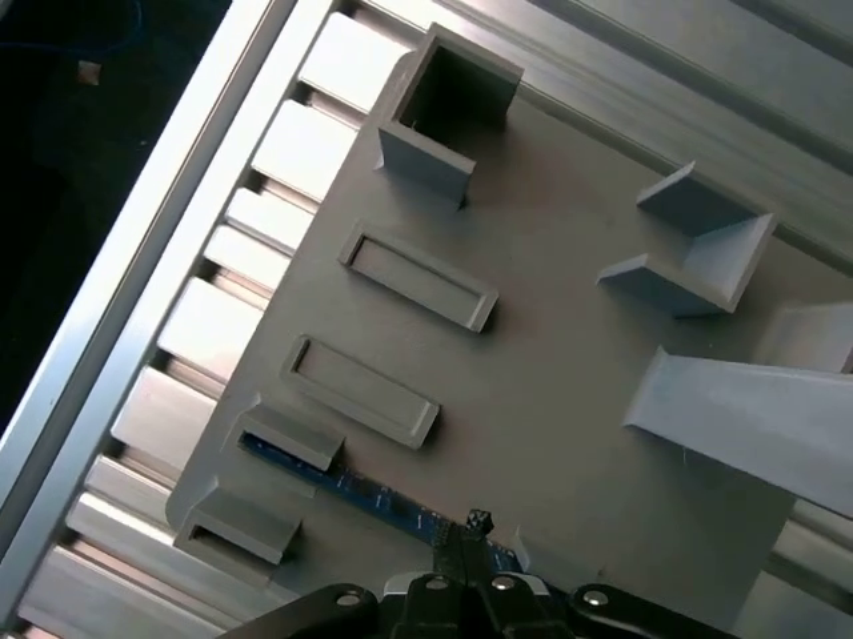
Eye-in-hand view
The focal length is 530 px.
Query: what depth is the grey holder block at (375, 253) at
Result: Roughly 0.191 m.
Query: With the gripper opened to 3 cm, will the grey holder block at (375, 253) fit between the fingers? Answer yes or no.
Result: Yes
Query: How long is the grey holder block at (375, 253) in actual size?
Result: around 0.057 m
